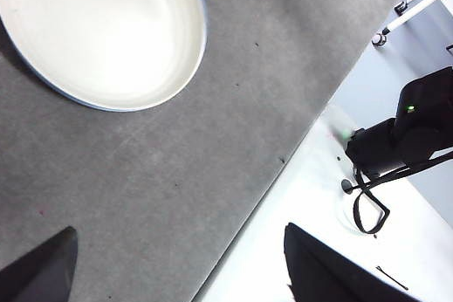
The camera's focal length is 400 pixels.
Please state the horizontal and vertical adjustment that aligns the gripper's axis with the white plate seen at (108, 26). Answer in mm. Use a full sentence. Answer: The sideways and vertical offset from the gripper's axis to the white plate seen at (108, 26) is 77 mm to the left and 38 mm up.
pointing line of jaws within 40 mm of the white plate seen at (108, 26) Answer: no
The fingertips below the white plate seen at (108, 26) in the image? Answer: Yes.
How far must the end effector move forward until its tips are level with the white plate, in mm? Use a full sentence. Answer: The white plate lies ahead of the gripper tips, along the gripper axis, by 324 mm.
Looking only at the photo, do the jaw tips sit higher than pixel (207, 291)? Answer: Yes.
